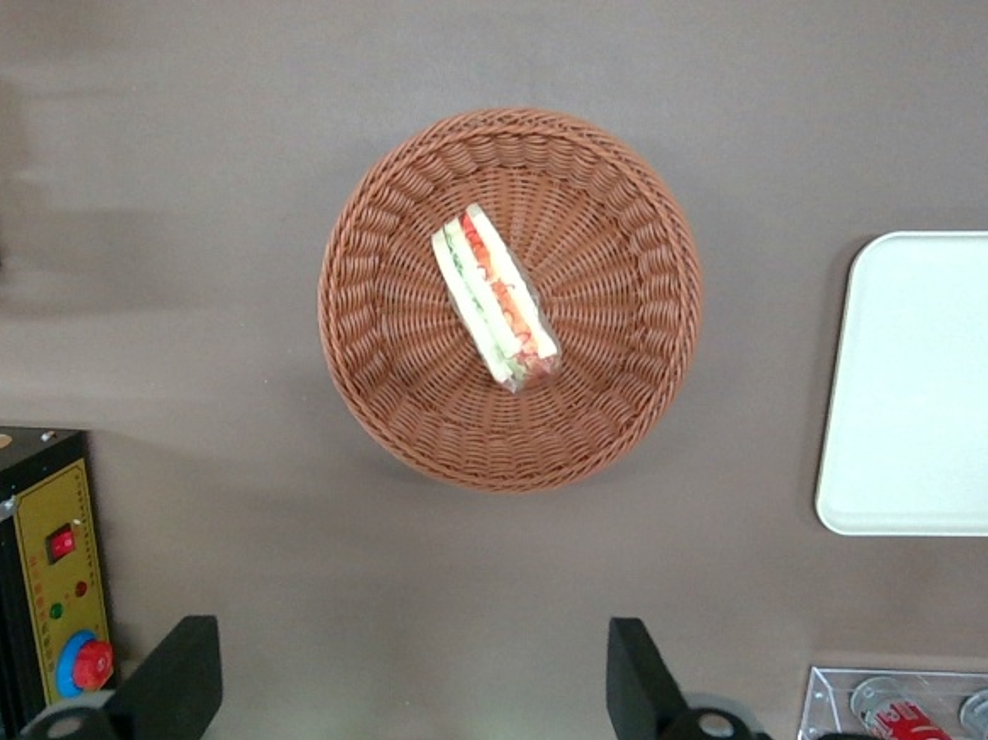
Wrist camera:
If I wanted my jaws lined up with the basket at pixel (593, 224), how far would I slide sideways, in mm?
114 millimetres right
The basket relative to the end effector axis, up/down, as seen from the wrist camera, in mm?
142 millimetres up
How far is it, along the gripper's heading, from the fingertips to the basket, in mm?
389 millimetres
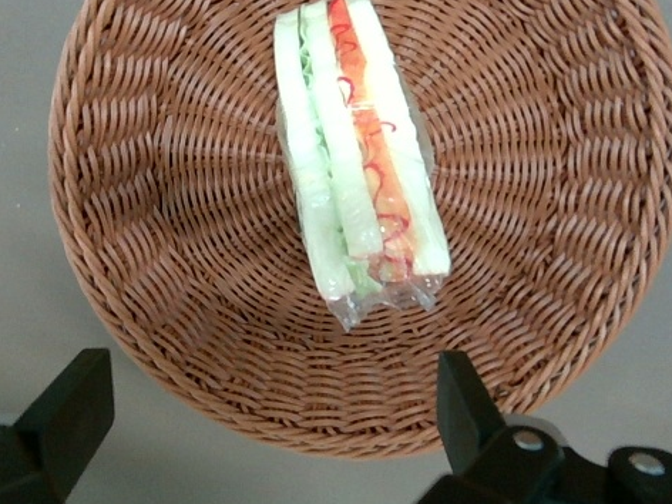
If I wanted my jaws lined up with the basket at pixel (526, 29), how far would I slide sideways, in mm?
120 millimetres right
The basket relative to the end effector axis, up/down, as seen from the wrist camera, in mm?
110 millimetres up
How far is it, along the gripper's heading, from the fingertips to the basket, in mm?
141 millimetres
